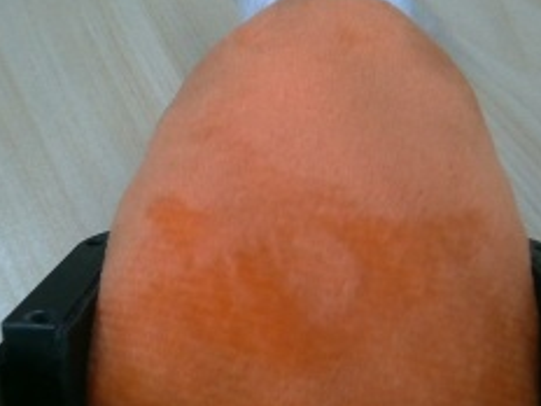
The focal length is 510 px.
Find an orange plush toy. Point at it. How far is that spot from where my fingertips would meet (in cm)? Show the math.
Where the fingertips would meet: pixel (300, 251), depth ≈ 11.2 cm
Orange plush toy: pixel (315, 281), depth ≈ 6.2 cm
Forward = object depth - fingertip depth = 6.2 - 11.2 = -5.0 cm
Right of the fingertips ≈ -0.2 cm
Down from the fingertips ≈ 0.1 cm
Straight-line distance = √(forward² + right² + down²) = √((-5.0)² + (-0.2)² + 0.1²) = 5.0 cm
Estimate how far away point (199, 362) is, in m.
0.061
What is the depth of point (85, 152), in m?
0.142
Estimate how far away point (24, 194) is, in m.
0.138
